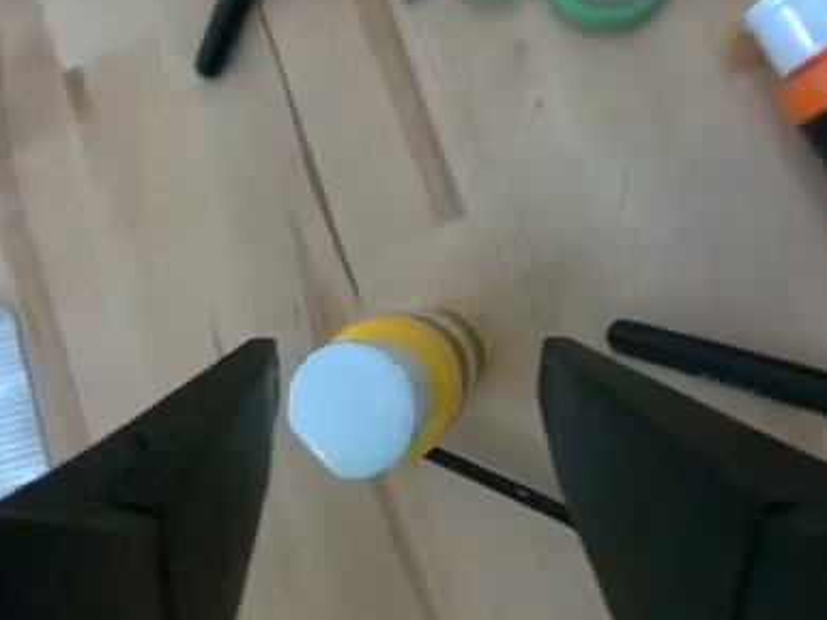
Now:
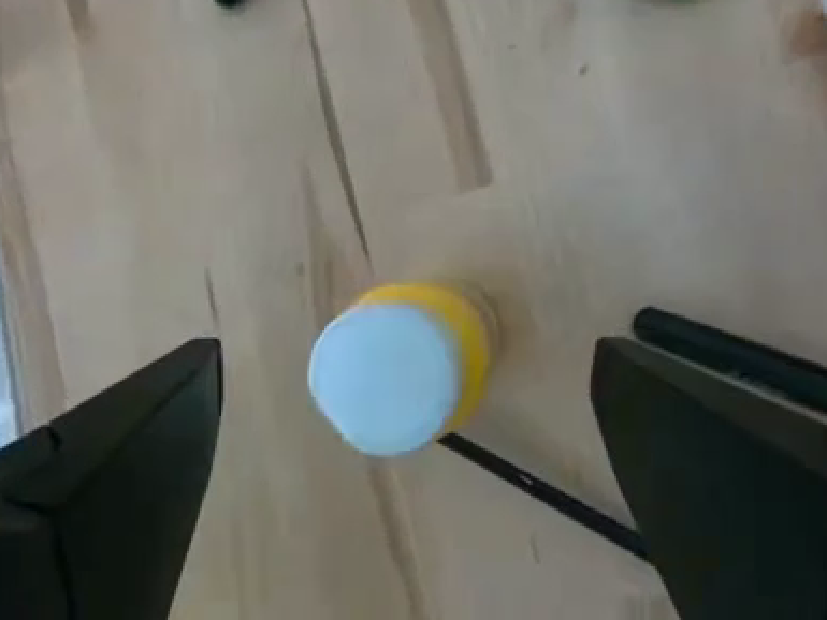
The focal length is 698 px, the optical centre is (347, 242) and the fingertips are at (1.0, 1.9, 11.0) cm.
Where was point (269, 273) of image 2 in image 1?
[268, 315]
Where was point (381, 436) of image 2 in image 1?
[355, 462]
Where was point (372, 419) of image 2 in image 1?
[347, 447]
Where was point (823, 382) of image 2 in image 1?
[789, 376]
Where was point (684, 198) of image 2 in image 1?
[645, 214]
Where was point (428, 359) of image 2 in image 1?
[391, 389]
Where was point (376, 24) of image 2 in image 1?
[346, 81]
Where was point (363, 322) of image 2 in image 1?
[330, 360]
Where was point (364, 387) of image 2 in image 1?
[337, 418]
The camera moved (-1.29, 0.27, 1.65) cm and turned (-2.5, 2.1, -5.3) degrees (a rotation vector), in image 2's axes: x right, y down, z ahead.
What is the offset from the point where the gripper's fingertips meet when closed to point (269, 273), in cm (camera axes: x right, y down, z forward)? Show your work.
In image 1: (268, 315)
Lens distortion: small
Without the rotation = (268, 315) rotated by (2.5, -2.1, 5.3) degrees = (237, 276)
Shift in x = 237 - 269 = -32 px
Pixels from centre = 237 - 347 = -110 px
Depth = (focal length * move right - pixels from centre * move ahead) / shift = (698 * (-1.29) - (-110) * 1.65) / (-32) = (-900.42 - (-181.5)) / (-32) = -718.92 / (-32) = 22.5 cm
Right of the camera = (x - centre x) * depth / focal length = (269 - 347) * 22.5 / 698 = -2.5 cm
Down from the camera = (y - centre y) * depth / focal length = (273 - 242) * 22.5 / 698 = 1.0 cm
Offset = (right, down, depth) - fingertips = (-2.5, 1.0, 22.5) - (1.0, 1.9, 11.0) = (-3.5, -0.9, 11.5) cm
Would the fingertips close on that exact spot? no
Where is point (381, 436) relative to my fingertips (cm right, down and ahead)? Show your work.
In image 1: (355, 462)
Lens distortion: small
Without the rotation = (355, 462) rotated by (2.5, -2.1, 5.3) degrees = (311, 428)
Shift in x = 311 - 381 = -70 px
Pixels from centre = 311 - 347 = -36 px
Depth = (focal length * move right - pixels from centre * move ahead) / shift = (698 * (-1.29) - (-36) * 1.65) / (-70) = (-900.42 - (-59.4)) / (-70) = -841.02 / (-70) = 12.0 cm
Right of the camera = (x - centre x) * depth / focal length = (381 - 347) * 12.0 / 698 = 0.6 cm
Down from the camera = (y - centre y) * depth / focal length = (436 - 242) * 12.0 / 698 = 3.3 cm
Offset = (right, down, depth) - fingertips = (0.6, 3.3, 12.0) - (1.0, 1.9, 11.0) = (-0.4, 1.4, 1.0) cm
Would the fingertips close on that exact spot? maybe
